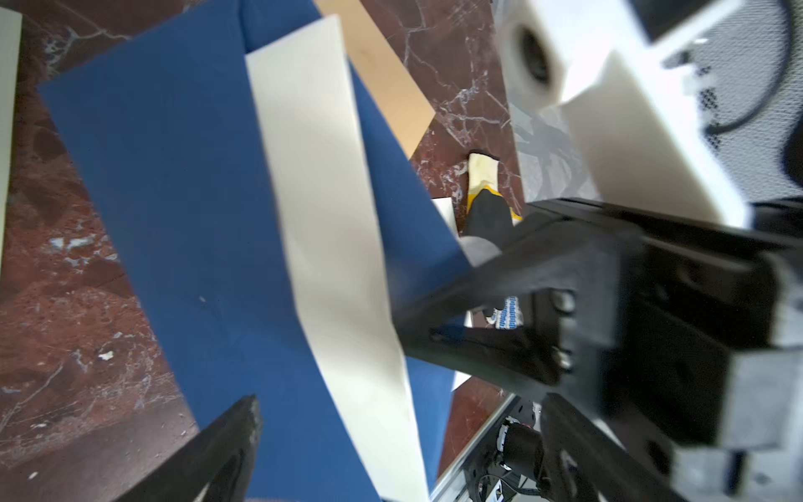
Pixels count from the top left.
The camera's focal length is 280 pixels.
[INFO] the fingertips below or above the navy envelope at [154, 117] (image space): below
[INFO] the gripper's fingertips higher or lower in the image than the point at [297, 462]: higher
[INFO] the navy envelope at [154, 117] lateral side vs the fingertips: left
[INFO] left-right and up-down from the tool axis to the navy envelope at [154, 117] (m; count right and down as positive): (-0.09, -0.08)
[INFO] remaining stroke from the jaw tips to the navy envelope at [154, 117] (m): 0.05
